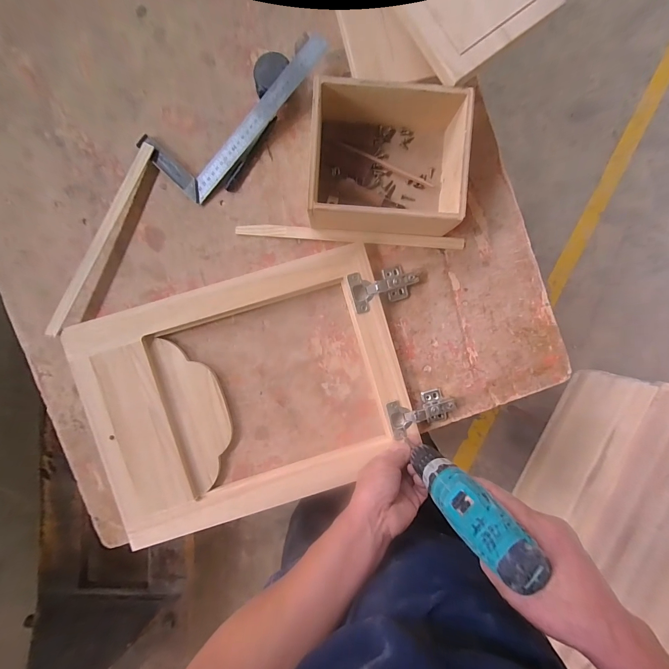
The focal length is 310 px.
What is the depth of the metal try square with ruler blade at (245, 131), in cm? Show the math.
Edges: (318, 36), (176, 185)
Real span ≈ 30.9 cm
Apparent span = √((318 - 176)² + (185 - 36)²) = 206 px
Distance = focal length × real span / apparent span = 310 × 30.9 / 206 = 46.5 cm
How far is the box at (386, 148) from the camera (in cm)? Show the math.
Edges: (310, 156), (470, 156)
Real span ≈ 22.8 cm
Apparent span = 470 - 310 = 160 px
Distance = focal length × real span / apparent span = 310 × 22.8 / 160 = 44.2 cm
